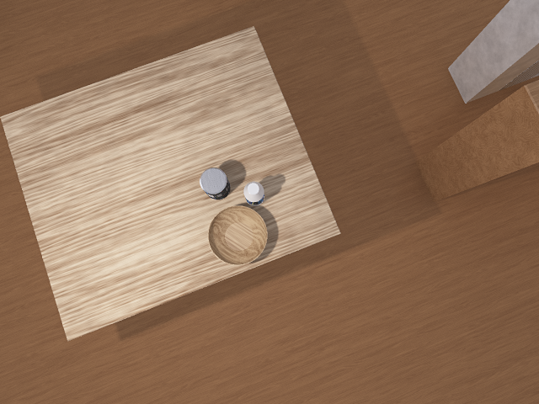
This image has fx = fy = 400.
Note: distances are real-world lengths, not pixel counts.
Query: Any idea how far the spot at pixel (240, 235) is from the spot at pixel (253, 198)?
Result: 143 millimetres
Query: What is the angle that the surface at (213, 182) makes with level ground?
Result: 0 degrees
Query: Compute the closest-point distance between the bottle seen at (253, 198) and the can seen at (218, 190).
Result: 48 millimetres
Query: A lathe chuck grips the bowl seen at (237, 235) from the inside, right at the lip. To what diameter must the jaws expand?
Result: 162 millimetres
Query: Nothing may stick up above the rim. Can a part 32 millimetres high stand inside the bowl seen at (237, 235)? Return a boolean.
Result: true
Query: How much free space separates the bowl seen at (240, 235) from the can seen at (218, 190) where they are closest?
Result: 38 millimetres
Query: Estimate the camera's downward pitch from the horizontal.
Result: 81 degrees
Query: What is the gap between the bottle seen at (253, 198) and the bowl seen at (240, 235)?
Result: 15 millimetres
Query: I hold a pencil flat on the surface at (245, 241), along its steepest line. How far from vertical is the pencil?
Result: 89 degrees
